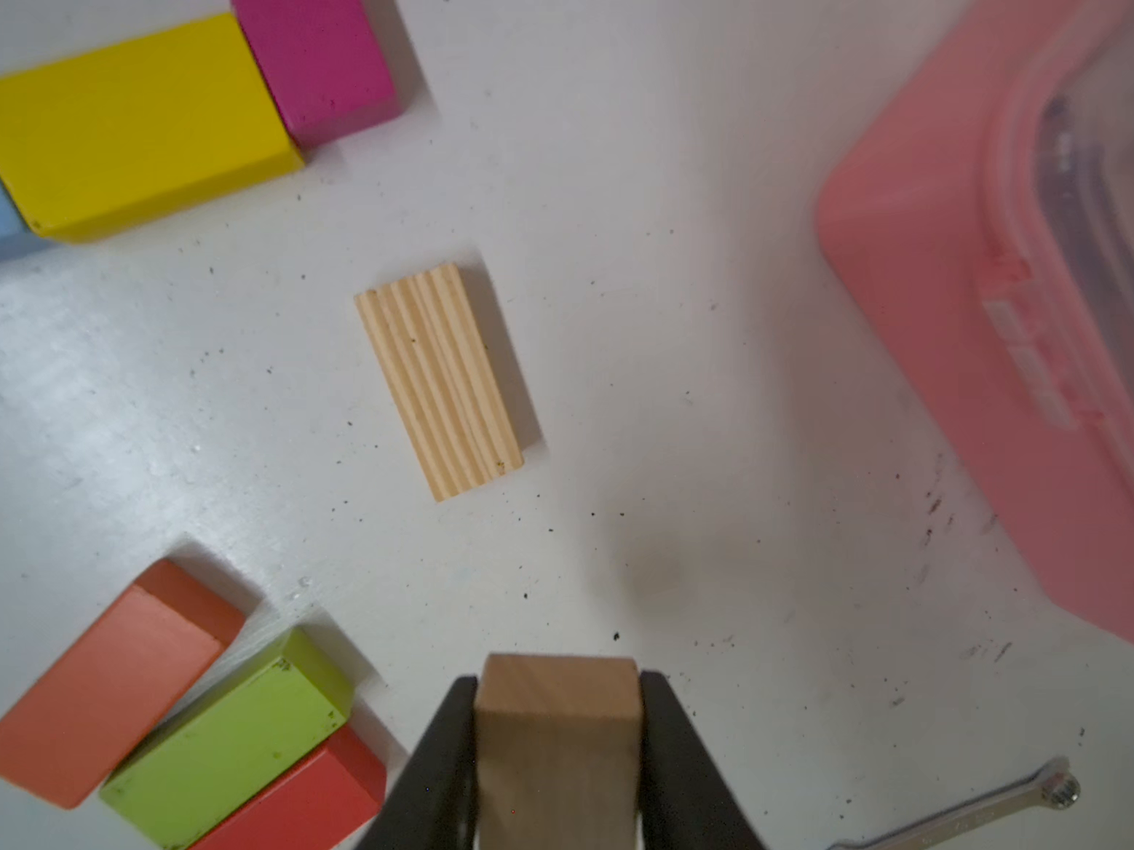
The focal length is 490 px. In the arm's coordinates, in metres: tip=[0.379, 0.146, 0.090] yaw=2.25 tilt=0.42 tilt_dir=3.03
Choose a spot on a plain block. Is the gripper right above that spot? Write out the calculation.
Plain block: at (559, 757)
Going straight down, the gripper lands at: (554, 706)
Gap right in the picture ≈ -0.004 m
Gap up in the picture ≈ 0.002 m
Picture right, in the arm's axes = (cos(yaw), sin(yaw)) = (cos(2.25), sin(2.25)) = (-0.628, 0.778)
Picture up, in the arm's axes = (-sin(yaw), cos(yaw)) = (-0.778, -0.628)
Move = gap right · picture right + gap up · picture up = -0.004 · (-0.628, 0.778) + 0.002 · (-0.778, -0.628) = (0.001, -0.004) m
Goal = tip + move = (0.379, 0.146) + (0.001, -0.004) = (0.380, 0.142) m
Distance to move = √(0.001² + (-0.004)²) = 0.004 m
Lined up (within 0.02 m)? 0.004 < 0.02, so yes
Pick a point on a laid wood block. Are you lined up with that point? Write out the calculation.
Laid wood block: at (440, 382)
Going straight down, the gripper lands at: (554, 706)
Gap right in the picture ≈ -0.014 m
Gap up in the picture ≈ 0.054 m
Picture right, in the arm's axes = (cos(yaw), sin(yaw)) = (cos(2.25), sin(2.25)) = (-0.628, 0.778)
Picture up, in the arm's axes = (-sin(yaw), cos(yaw)) = (-0.778, -0.628)
Move = gap right · picture right + gap up · picture up = -0.014 · (-0.628, 0.778) + 0.054 · (-0.778, -0.628) = (-0.033, -0.045) m
Goal = tip + move = (0.379, 0.146) + (-0.033, -0.045) = (0.346, 0.101) m
Distance to move = √((-0.033)² + (-0.045)²) = 0.056 m
Lined up (within 0.02 m)? 0.056 ≥ 0.02, so no
